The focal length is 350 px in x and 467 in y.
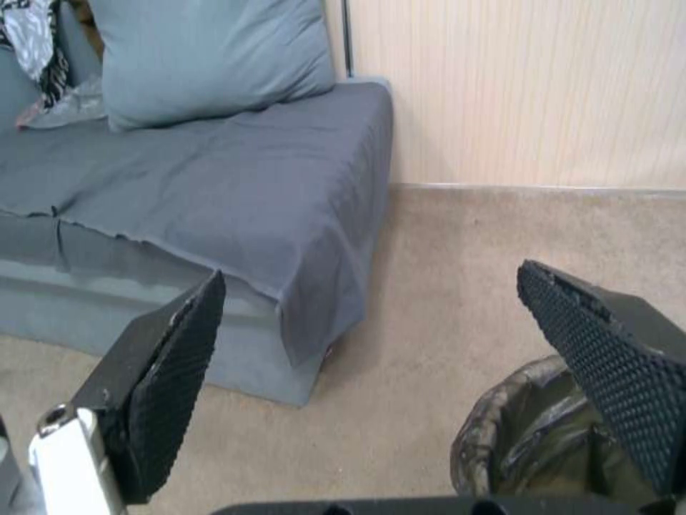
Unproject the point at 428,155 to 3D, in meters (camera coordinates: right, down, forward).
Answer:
(0.298, -0.264, 1.178)

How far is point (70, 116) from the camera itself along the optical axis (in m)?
1.093

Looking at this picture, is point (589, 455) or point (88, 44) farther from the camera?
point (88, 44)

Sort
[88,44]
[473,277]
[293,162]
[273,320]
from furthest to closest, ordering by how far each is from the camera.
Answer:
[88,44] → [473,277] → [293,162] → [273,320]

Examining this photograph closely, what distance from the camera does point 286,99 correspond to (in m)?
0.971

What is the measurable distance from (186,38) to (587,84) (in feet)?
3.624

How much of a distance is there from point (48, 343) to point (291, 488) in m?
0.692

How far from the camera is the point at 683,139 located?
968 millimetres

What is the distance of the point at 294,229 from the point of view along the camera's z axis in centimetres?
48.7

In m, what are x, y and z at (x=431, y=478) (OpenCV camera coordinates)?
(0.142, 0.255, 0.541)

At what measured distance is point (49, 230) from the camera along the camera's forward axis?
593mm

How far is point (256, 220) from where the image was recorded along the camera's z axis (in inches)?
20.13

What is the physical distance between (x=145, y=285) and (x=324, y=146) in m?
0.378

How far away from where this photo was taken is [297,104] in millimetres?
956

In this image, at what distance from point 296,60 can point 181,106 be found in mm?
322

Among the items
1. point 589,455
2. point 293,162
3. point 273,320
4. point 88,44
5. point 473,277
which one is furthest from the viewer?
point 88,44

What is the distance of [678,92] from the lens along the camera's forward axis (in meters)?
0.927

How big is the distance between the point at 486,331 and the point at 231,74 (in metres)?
0.783

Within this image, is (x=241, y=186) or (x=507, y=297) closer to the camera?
(x=241, y=186)

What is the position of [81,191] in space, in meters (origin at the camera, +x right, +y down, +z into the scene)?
(-0.484, -0.096, 0.650)

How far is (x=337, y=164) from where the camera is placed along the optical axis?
0.645 metres

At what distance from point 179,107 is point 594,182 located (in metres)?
1.237

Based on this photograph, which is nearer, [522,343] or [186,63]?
[522,343]
